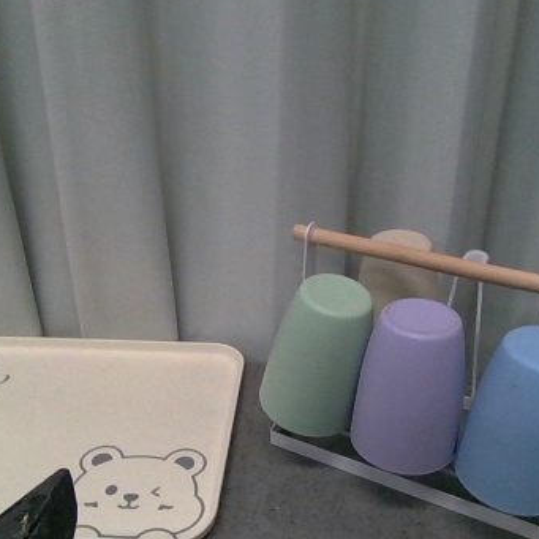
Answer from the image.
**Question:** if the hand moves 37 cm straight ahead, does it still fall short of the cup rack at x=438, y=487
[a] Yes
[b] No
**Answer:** [b]

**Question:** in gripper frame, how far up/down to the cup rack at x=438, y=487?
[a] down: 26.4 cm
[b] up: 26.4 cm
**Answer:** [a]

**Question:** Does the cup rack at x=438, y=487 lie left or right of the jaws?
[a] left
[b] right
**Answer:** [b]

